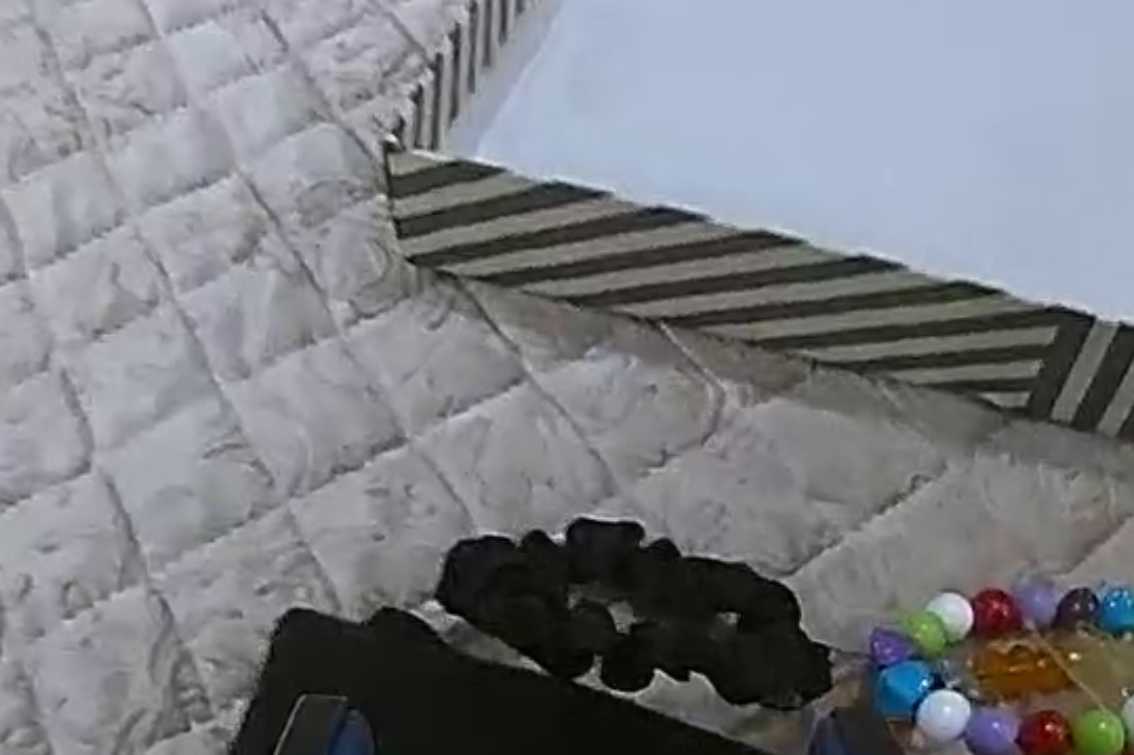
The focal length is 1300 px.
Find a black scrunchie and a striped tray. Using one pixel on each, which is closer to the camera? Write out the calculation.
Black scrunchie: pixel (710, 619), depth ≈ 22.8 cm
Striped tray: pixel (571, 238), depth ≈ 27.3 cm
Compare the depths: 22.8 < 27.3
Answer: black scrunchie
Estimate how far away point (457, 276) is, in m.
0.30
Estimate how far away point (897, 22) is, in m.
0.36
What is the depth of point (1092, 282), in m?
0.30
